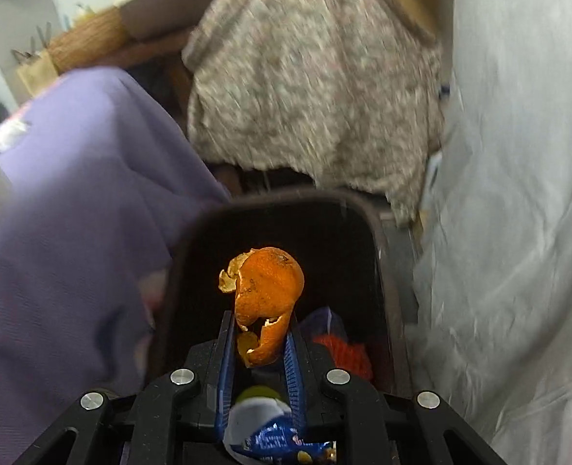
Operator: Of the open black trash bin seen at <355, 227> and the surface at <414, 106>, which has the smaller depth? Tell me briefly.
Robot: Looks like the open black trash bin seen at <355, 227>.
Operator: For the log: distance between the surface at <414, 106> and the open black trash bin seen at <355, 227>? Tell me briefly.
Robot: Somewhere around 45.2 centimetres.
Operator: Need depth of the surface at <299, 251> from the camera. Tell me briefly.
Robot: Approximately 37.6 centimetres.
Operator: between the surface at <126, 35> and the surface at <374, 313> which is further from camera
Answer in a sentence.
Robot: The more distant is the surface at <126, 35>.
